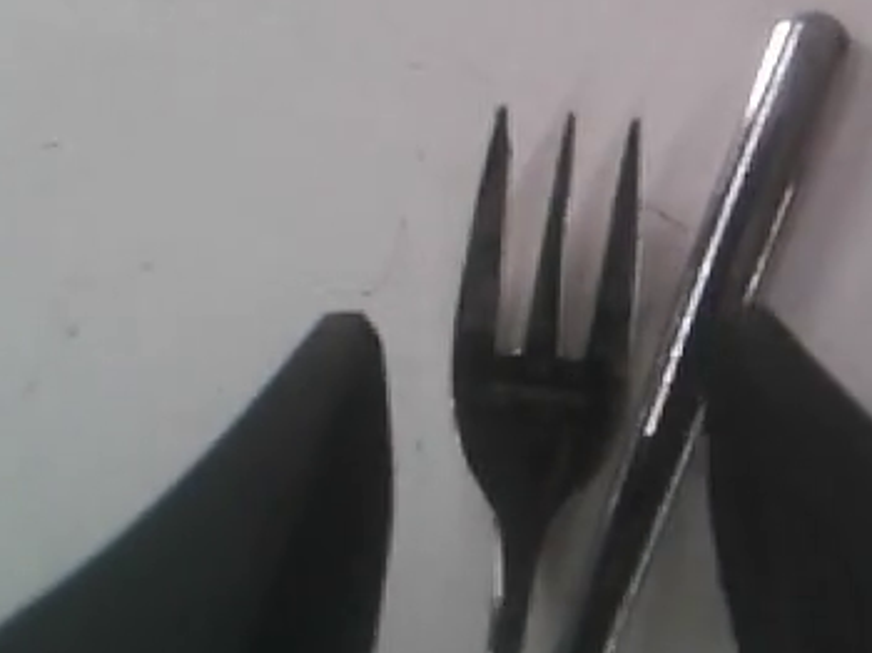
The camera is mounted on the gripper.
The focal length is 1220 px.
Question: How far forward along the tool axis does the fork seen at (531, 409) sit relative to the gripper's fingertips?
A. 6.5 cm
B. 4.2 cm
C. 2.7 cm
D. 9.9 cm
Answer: C.

